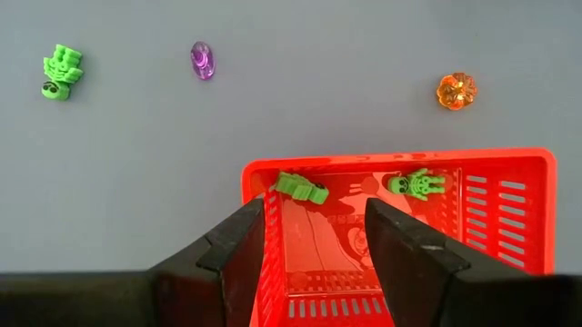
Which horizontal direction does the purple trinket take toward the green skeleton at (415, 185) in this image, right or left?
Right
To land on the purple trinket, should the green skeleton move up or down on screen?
Up
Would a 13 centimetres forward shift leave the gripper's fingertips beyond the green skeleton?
Yes
